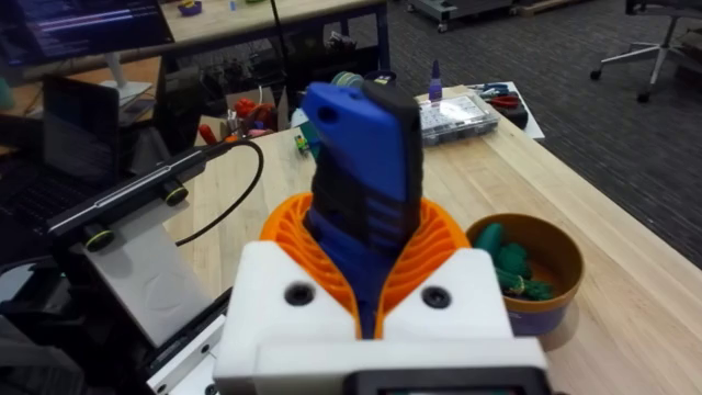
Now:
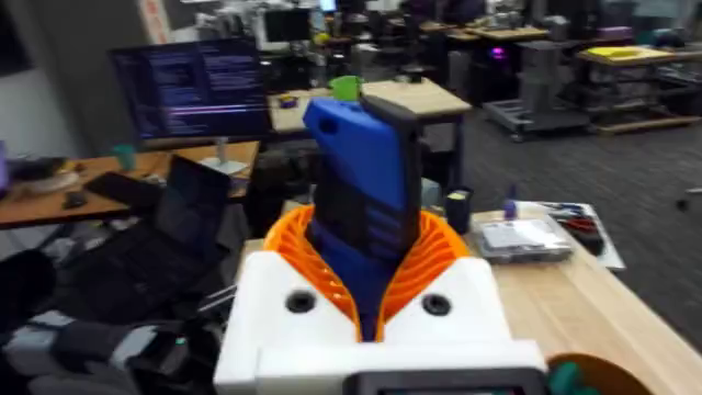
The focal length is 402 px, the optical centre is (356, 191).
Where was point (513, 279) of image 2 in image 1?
[441, 158]
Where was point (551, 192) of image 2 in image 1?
[478, 78]
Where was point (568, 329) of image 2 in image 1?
[494, 196]
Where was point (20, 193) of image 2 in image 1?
out of view
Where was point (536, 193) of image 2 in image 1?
[464, 81]
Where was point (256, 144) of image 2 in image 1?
[158, 60]
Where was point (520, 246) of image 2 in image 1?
[446, 125]
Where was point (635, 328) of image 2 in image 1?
[553, 185]
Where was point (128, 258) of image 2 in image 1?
[22, 201]
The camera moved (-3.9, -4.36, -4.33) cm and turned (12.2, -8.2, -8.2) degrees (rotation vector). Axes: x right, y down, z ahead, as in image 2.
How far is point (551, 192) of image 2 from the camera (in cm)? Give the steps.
In image 1: (478, 78)
Lens distortion: small
With the camera's turn undone = (478, 78) rotated by (-12.2, 8.2, 8.2) degrees = (548, 185)
Parallax in y = 185 - 192 = -7 px, too small to triangulate
Estimated depth ≈ 272.7 cm
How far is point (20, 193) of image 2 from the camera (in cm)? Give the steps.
In image 1: out of view, so can't triangulate
Estimated depth ≈ 154.7 cm
